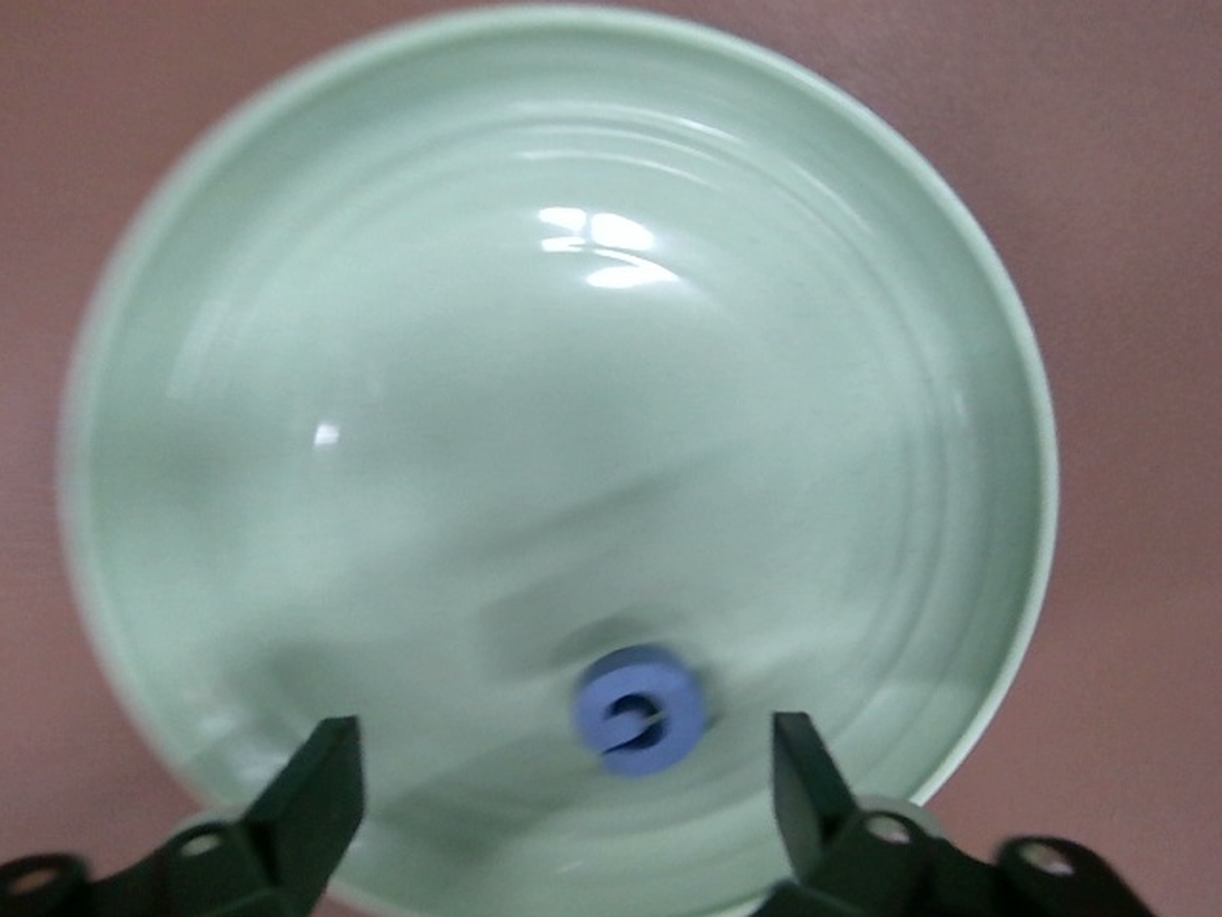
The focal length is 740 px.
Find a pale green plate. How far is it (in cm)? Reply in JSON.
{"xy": [548, 339], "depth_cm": 16.0}
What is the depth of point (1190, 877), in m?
0.20
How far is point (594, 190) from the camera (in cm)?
15.1
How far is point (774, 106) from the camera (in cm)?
13.2
